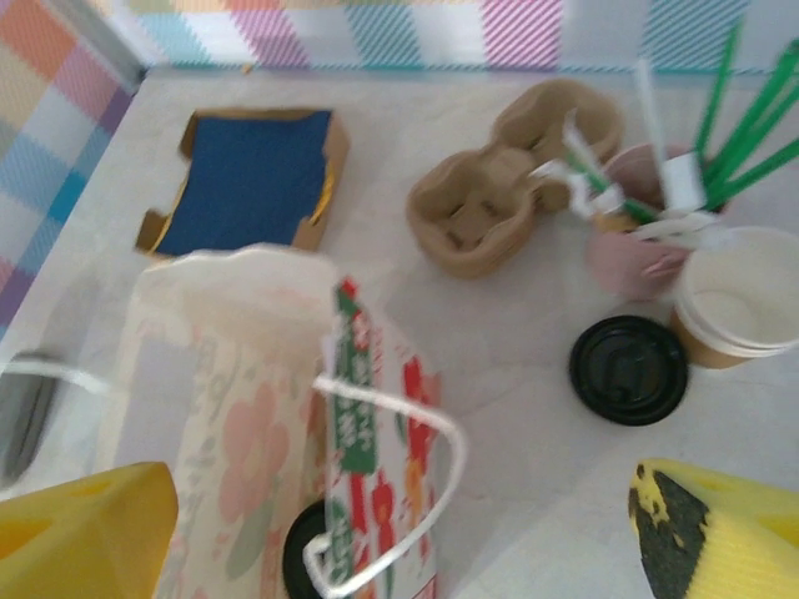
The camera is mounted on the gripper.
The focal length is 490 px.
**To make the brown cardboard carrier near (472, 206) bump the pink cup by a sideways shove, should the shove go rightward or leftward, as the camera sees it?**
Rightward.

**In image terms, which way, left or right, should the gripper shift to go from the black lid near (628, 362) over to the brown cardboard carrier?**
Left.

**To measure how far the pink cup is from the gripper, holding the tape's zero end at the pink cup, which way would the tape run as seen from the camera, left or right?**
Left.

